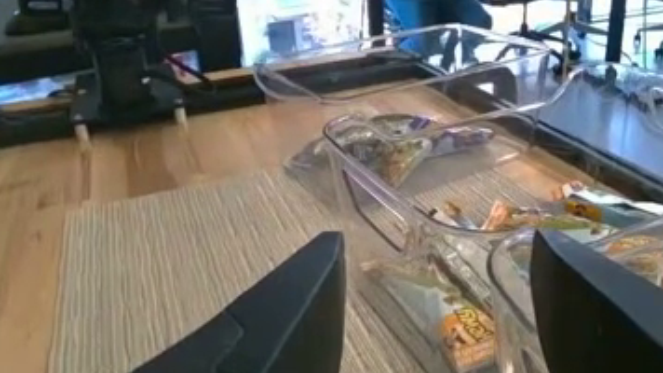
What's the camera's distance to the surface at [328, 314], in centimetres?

9

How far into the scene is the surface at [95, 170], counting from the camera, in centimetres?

61

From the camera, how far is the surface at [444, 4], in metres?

3.06

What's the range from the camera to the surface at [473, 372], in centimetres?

31

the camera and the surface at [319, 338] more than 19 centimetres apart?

No.

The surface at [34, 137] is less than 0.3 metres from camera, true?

No.

